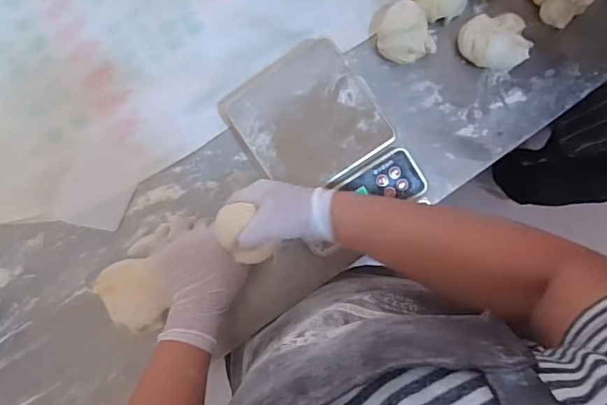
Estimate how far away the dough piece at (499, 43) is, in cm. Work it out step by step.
Opposite edges: (456, 43), (532, 43)
Actual size ≈ 8.7 cm
Size in the image = 532 - 456 = 76 px
Focal length ≈ 480 px
Distance from the camera = focal length * actual size / size in the image = 480 * 8.7 / 76 = 54.9 cm
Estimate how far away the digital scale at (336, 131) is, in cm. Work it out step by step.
Opposite edges: (305, 40), (426, 205)
Actual size ≈ 23.6 cm
Size in the image = sqrt((426 - 305)^2 + (205 - 40)^2) = 205 px
Distance from the camera = focal length * actual size / size in the image = 480 * 23.6 / 205 = 55.3 cm
